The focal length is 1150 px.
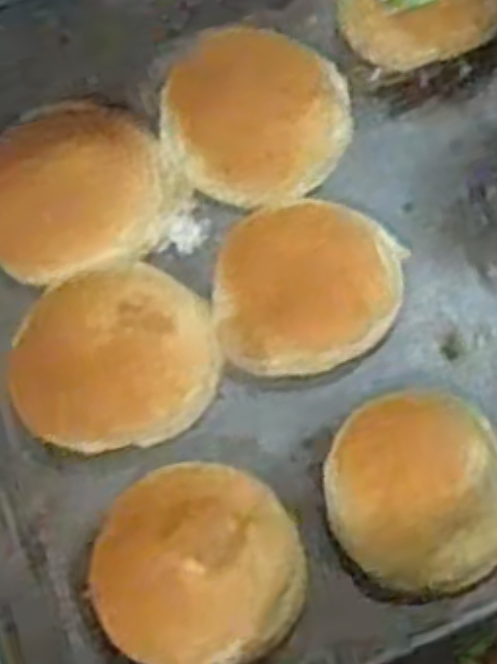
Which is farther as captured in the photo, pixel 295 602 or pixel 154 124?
pixel 154 124

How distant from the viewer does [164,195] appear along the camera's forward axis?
25.28 inches

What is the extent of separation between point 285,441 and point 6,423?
143mm

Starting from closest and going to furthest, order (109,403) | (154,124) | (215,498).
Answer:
(215,498)
(109,403)
(154,124)

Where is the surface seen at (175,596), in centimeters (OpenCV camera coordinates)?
(-3.2, 11.9, 52.4)

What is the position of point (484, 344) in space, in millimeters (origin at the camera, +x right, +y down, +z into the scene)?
(123, 7, 593)

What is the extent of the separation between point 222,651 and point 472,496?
0.138m

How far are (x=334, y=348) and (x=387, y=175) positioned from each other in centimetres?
11.8

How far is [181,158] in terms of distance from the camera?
647 mm

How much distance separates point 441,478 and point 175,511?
127 mm

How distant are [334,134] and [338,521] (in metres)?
0.218

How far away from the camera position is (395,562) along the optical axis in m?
0.545

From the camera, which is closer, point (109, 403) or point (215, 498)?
point (215, 498)

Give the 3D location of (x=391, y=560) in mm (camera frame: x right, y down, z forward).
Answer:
(68, 109, 545)

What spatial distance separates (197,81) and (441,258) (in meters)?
0.171

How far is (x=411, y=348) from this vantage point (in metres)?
0.606

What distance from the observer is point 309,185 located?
2.057ft

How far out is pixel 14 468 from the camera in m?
0.597

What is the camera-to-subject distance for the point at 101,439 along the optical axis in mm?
592

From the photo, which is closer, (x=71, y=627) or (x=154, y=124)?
(x=71, y=627)

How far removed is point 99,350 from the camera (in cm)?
58.2

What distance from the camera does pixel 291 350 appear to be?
58.2 centimetres

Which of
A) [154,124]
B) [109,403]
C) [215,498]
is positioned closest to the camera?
[215,498]
